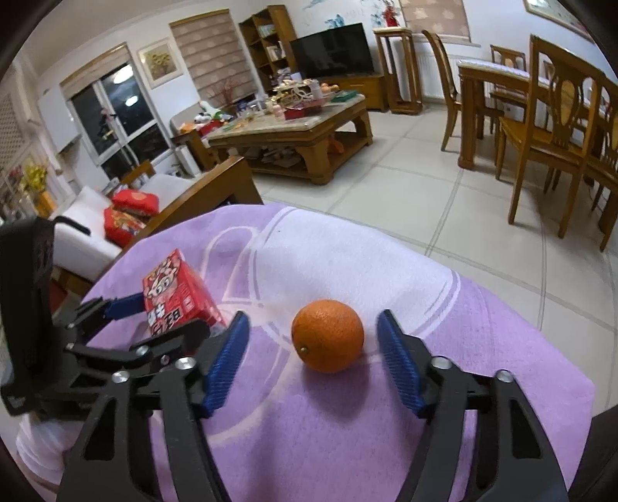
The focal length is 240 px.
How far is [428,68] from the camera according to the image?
1963mm

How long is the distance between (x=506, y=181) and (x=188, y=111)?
377.0 cm

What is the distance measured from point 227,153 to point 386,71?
210.4 centimetres

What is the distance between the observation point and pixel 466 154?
1294mm

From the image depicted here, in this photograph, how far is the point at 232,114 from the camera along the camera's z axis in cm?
275.7

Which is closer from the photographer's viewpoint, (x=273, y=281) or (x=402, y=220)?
(x=273, y=281)

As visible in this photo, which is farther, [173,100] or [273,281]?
[173,100]

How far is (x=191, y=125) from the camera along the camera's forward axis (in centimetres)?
247.6

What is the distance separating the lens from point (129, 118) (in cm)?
214.8

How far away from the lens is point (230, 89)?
299.7cm

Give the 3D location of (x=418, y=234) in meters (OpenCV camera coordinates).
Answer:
(0.538, -0.124, 1.116)

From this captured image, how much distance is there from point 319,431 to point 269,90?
4.576 metres

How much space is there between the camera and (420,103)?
224.3 cm

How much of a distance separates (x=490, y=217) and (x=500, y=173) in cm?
48.7

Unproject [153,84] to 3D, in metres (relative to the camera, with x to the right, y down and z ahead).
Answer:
(-2.205, -2.442, 2.123)

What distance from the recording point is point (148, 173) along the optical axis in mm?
2159

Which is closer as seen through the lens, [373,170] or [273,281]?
[273,281]
